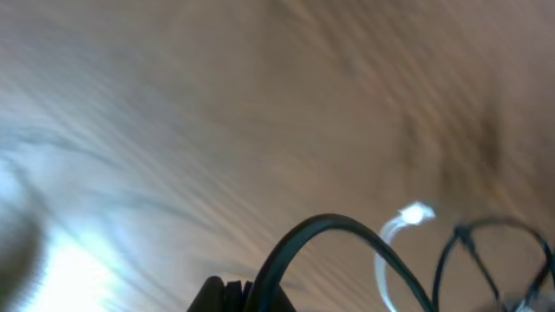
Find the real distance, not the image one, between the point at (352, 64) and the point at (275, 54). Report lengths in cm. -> 7.0 centimeters
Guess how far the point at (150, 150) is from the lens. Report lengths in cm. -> 31.0 centimeters
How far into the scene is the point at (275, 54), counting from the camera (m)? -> 0.323 meters
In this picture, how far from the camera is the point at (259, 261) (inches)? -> 14.3 inches
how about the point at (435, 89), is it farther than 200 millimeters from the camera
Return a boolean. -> true
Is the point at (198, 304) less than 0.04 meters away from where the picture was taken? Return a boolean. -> false
